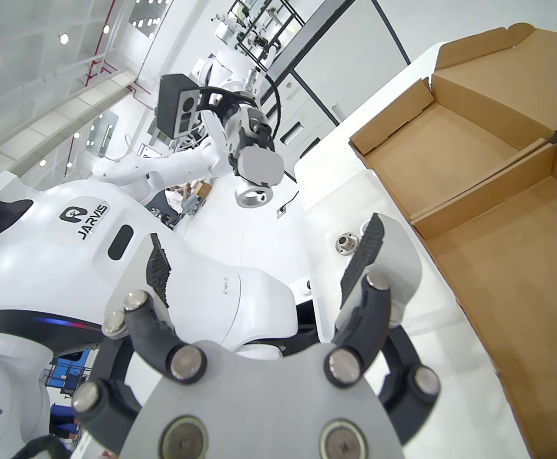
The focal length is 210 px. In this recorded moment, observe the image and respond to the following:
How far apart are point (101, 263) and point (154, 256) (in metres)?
0.283

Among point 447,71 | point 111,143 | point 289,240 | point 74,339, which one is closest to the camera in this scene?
point 74,339

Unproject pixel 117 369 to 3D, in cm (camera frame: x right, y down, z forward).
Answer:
(-4.9, 4.8, 6.6)

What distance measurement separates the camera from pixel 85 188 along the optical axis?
354 mm

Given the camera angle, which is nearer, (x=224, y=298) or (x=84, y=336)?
(x=84, y=336)

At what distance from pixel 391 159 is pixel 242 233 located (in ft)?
7.356

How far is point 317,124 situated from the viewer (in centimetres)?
97.1

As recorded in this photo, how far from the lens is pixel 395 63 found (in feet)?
2.671

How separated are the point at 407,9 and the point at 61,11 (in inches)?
226.67

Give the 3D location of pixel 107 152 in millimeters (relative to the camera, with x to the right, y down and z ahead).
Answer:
(-4177, -1843, 5406)

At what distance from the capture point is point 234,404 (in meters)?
0.049

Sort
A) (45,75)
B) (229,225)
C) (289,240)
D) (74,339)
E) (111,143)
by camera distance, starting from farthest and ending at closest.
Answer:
(111,143) → (45,75) → (229,225) → (289,240) → (74,339)

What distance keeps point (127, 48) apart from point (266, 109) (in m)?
6.433

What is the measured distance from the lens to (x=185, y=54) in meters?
4.773

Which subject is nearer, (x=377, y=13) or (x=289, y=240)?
(x=377, y=13)

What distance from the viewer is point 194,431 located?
1.74 inches

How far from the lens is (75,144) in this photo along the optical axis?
5.043 metres

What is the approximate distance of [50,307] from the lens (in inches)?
10.29

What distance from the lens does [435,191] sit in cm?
39.1

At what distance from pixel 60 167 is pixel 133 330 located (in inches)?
282.69

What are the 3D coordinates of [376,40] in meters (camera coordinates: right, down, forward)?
(0.429, -0.709, 0.756)

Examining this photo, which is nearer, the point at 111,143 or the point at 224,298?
the point at 224,298

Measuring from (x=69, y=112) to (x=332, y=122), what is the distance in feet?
20.128
